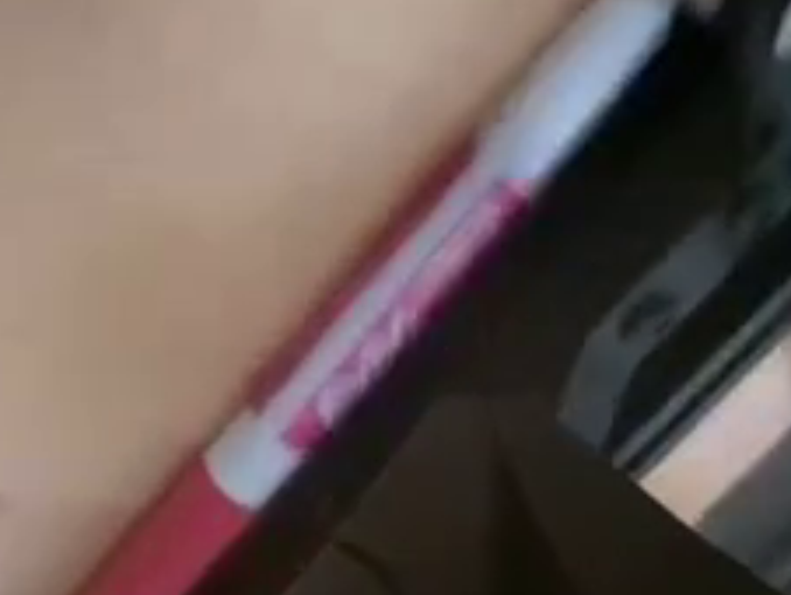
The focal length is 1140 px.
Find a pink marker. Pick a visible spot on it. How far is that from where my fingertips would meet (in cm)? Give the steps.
Where the fingertips would meet: at (489, 449), depth: about 10.9 cm
Pink marker: at (183, 533), depth: about 16.7 cm
Forward = object depth - fingertip depth = 16.7 - 10.9 = 5.8 cm
Right of the fingertips: about -3.9 cm
Down from the fingertips: about 2.2 cm
Total distance = sqrt(forward^2 + right^2 + down^2) = sqrt(5.8^2 + (-3.9)^2 + 2.2^2) = 7.3 cm
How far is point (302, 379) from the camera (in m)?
0.160
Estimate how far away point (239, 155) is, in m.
0.129
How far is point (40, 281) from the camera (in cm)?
12.5
